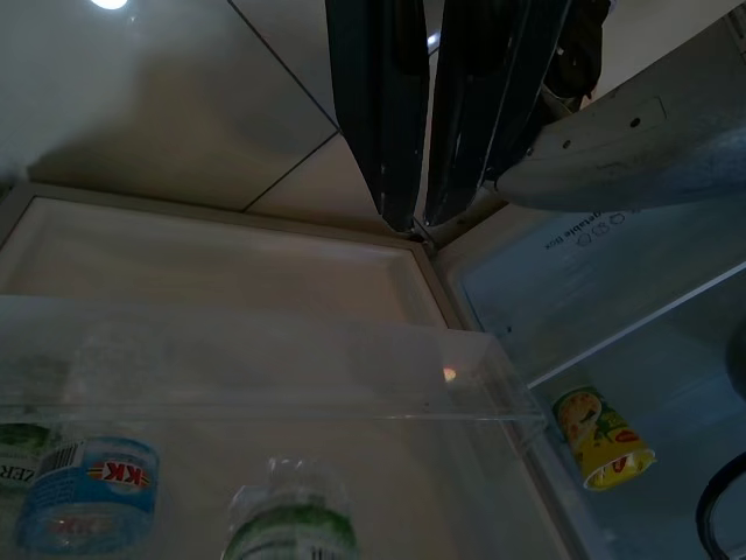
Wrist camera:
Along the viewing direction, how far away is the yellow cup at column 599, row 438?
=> 50.9cm.
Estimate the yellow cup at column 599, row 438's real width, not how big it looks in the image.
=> 6.8cm.
